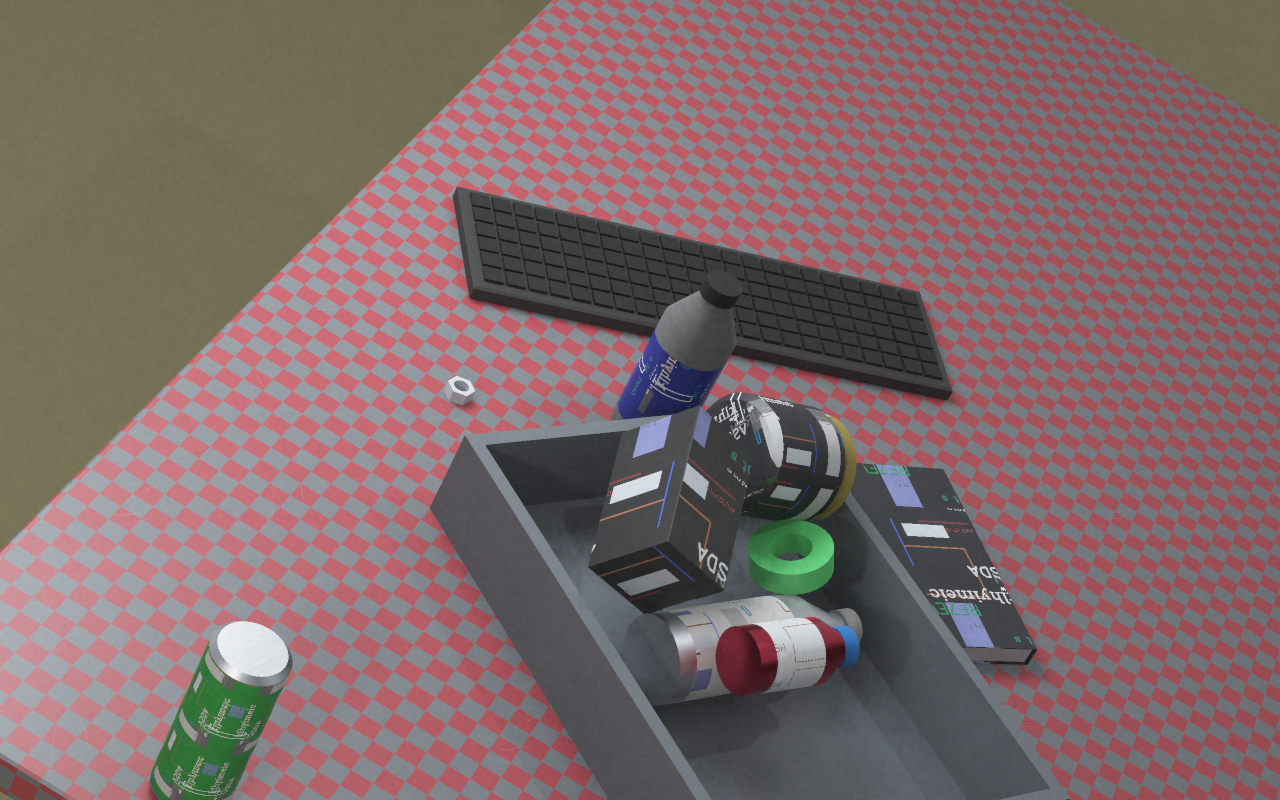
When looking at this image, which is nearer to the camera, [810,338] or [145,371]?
[810,338]

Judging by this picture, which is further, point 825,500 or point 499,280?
point 499,280

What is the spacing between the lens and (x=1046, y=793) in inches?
84.25

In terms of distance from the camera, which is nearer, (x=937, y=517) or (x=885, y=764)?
(x=885, y=764)

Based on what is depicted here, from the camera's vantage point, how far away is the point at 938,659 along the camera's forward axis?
2228 millimetres

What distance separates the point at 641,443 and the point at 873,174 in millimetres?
723

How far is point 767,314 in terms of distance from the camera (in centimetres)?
254.7

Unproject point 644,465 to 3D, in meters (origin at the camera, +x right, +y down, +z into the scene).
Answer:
(0.003, 0.046, 2.147)

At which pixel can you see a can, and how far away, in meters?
(222, 713), 1.854 meters

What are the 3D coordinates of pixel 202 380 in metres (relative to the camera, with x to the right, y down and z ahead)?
(-0.320, -0.014, 2.232)

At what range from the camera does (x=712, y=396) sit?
246.2cm

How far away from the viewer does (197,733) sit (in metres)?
1.870

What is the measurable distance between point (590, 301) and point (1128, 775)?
569 mm

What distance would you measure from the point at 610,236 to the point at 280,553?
0.533 m

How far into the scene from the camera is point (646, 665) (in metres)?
2.148

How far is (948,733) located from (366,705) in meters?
0.446

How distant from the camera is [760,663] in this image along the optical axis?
2.096 metres

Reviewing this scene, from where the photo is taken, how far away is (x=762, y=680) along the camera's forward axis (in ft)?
6.892
